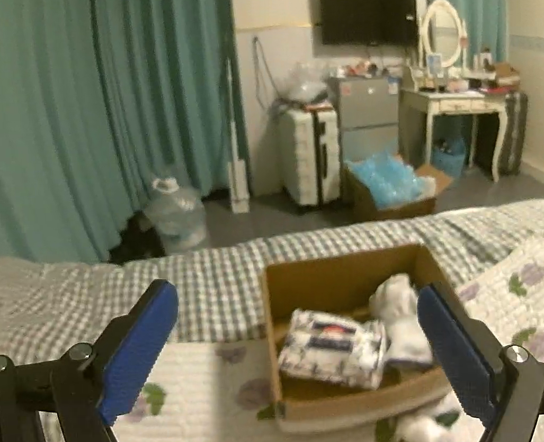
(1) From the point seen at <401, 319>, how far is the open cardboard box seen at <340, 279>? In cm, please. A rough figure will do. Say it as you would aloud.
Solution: ten centimetres
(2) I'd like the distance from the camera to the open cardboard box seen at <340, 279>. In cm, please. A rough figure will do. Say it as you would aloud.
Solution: forty-two centimetres
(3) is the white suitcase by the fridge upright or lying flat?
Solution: Standing upright
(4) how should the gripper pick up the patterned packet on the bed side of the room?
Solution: Come in from above and squeeze it gently, keeping the fingers clear of the box walls.
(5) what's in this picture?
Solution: A gripper is over a bed with a cardboard box holding a patterned packet and a white soft-looking item, with curtains, a suitcase, a small fridge and a dressing table behind.
